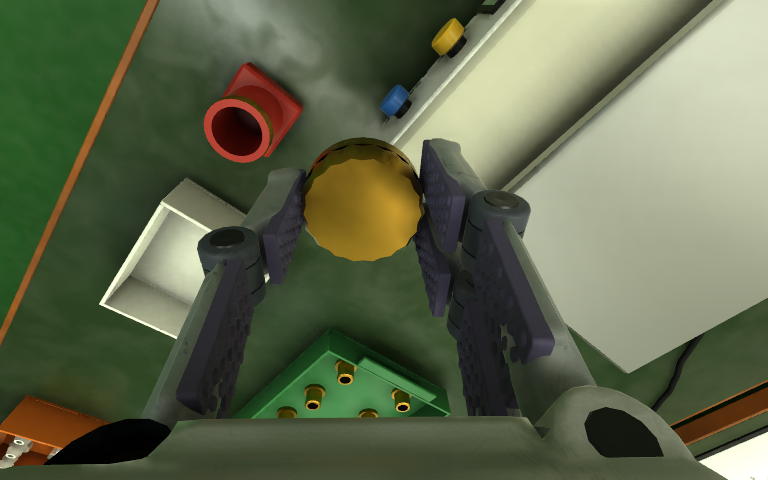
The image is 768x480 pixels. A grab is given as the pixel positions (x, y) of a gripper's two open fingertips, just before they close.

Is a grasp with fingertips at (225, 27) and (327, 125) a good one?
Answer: No

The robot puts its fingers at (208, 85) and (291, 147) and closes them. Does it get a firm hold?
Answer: Yes

